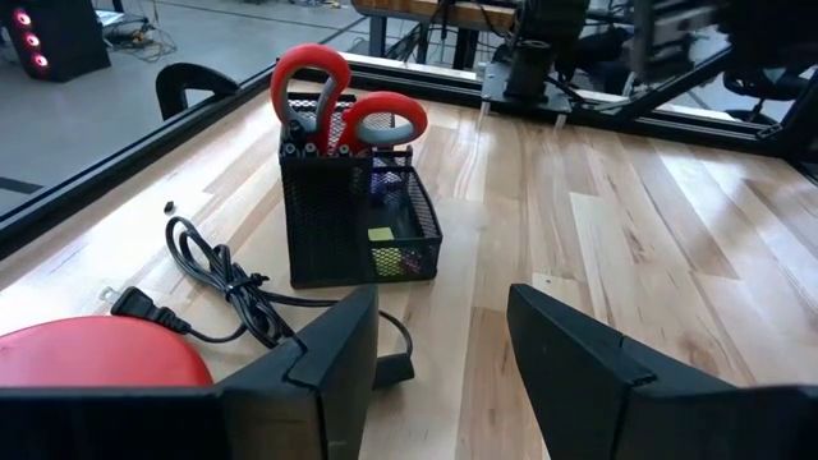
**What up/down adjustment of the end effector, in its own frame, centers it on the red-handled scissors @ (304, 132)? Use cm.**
You'd move 3.0 centimetres up.

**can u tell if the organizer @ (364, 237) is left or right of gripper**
Hmm, left.

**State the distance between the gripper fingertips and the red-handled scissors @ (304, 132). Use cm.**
Around 15.5 centimetres to the red-handled scissors @ (304, 132).

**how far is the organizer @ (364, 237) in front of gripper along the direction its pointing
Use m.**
The organizer @ (364, 237) is 0.158 metres ahead.

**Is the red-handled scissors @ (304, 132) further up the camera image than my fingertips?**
Yes.

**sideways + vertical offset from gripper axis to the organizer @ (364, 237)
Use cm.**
You'd move 4.1 centimetres left and 3.9 centimetres down.

